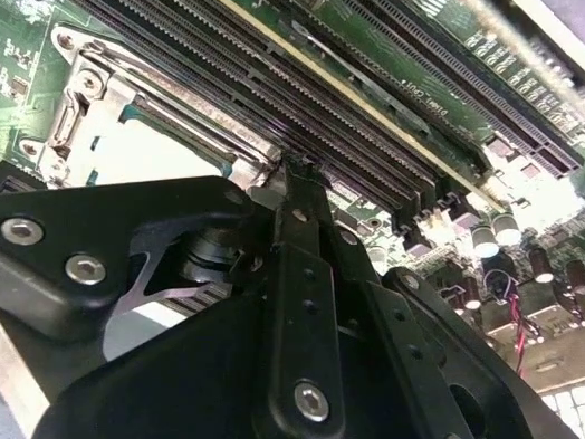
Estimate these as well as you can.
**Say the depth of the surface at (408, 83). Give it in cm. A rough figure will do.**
Its depth is about 13 centimeters.

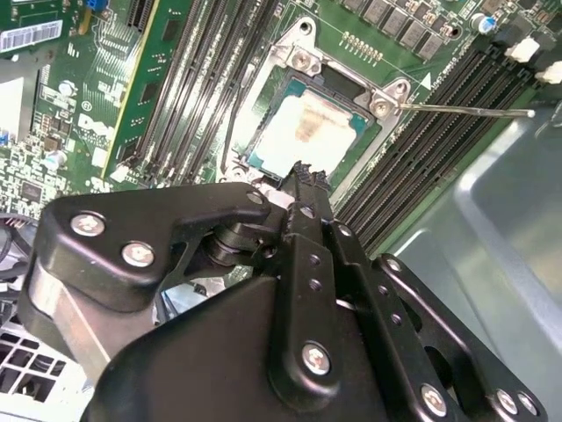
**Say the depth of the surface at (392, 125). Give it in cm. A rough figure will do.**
Its depth is about 18 centimeters.

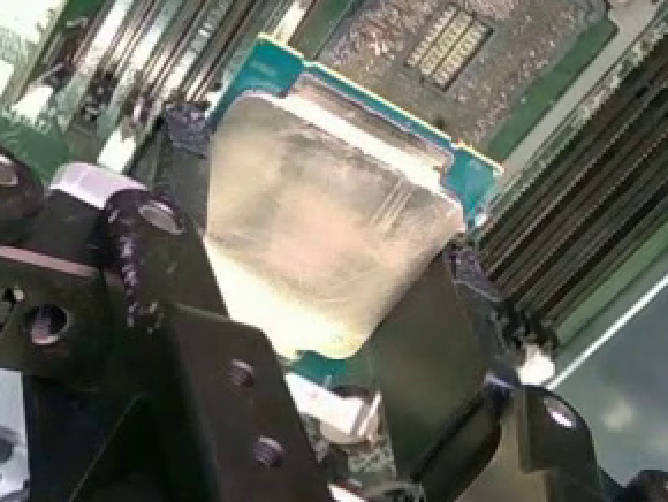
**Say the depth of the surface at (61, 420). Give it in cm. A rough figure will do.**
Its depth is about 10 centimeters.

